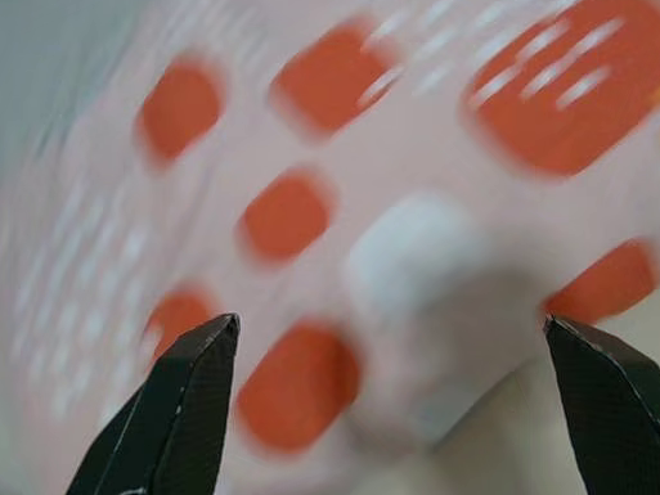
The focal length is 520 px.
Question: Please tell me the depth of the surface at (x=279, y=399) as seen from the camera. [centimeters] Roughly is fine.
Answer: 20

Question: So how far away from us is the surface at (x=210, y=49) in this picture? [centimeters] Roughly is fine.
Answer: 24

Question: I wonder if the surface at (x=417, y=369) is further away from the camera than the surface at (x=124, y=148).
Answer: Nope

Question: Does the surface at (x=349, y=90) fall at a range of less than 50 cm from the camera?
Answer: Yep

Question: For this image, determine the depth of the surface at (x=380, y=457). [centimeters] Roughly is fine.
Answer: 21

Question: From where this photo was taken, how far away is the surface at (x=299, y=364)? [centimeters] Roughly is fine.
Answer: 20

